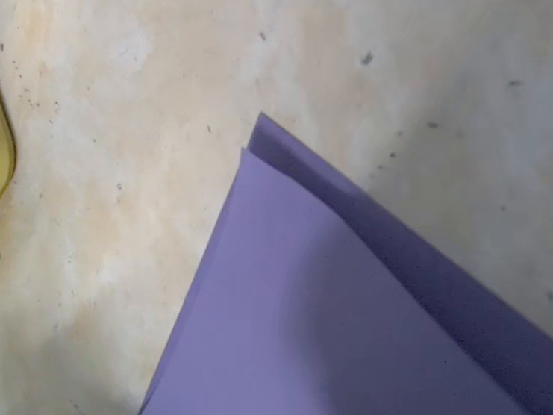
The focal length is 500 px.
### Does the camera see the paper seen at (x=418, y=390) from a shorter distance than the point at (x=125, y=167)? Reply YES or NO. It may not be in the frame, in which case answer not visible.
YES

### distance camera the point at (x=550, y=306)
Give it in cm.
around 9.3cm

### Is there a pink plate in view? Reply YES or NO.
NO

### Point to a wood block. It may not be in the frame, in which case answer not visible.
not visible

